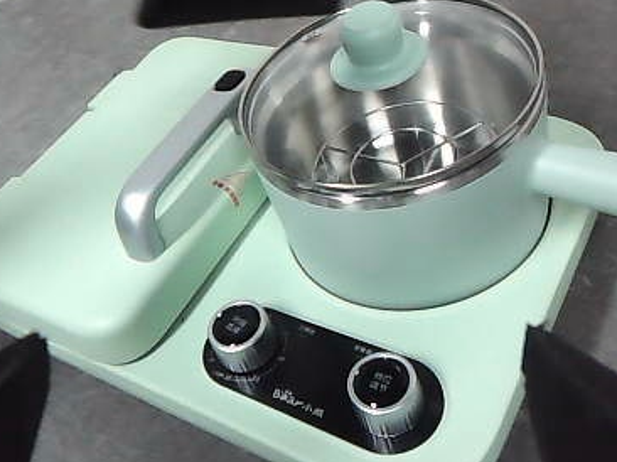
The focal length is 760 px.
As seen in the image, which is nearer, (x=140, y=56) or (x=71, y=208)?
(x=71, y=208)

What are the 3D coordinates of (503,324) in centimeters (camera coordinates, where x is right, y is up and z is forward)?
(9.6, -4.6, 38.5)

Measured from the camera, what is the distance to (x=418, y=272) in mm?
382

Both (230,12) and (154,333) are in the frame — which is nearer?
(230,12)

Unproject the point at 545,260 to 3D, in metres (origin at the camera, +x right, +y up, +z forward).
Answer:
(0.123, -0.015, 0.404)

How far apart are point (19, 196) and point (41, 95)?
0.955 ft

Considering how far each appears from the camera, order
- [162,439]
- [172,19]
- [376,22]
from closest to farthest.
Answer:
[172,19] → [376,22] → [162,439]

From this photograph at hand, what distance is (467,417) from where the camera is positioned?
35.8 cm

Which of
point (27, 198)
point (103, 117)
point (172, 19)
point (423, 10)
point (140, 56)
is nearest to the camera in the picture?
point (172, 19)

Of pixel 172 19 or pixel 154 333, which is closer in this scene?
pixel 172 19

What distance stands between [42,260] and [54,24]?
1.634 feet

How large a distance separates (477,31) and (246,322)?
0.654 feet

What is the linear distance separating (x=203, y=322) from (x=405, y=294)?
118mm

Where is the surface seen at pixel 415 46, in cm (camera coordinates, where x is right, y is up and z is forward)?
(5.3, 9.1, 36.9)

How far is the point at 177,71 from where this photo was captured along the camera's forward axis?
0.559 metres

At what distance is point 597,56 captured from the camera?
58.4 cm

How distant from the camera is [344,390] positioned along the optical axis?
1.249 feet

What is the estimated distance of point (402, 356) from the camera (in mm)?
367

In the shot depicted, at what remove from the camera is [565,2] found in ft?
2.102

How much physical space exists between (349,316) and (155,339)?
4.30 inches

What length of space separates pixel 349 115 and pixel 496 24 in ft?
0.298

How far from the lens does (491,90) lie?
1.329 feet

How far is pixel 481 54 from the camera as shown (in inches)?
16.07
